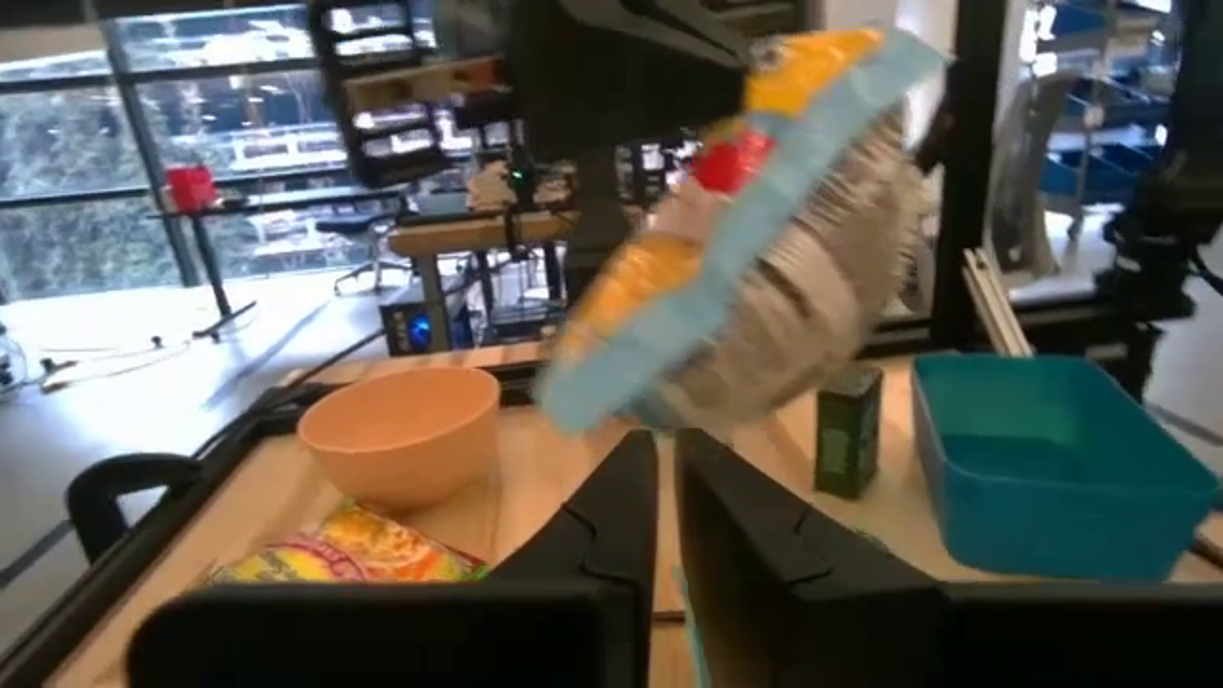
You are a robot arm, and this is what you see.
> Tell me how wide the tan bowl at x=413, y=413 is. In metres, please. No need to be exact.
It measures about 0.13 m.
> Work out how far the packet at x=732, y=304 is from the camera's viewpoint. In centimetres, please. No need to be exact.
Approximately 14 cm.
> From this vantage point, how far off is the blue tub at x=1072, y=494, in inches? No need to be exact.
The depth is 13 in.
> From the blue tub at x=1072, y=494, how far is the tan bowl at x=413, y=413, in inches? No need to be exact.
Close to 18 in.
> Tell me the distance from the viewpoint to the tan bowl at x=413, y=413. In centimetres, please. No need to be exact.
The tan bowl at x=413, y=413 sits about 54 cm away.
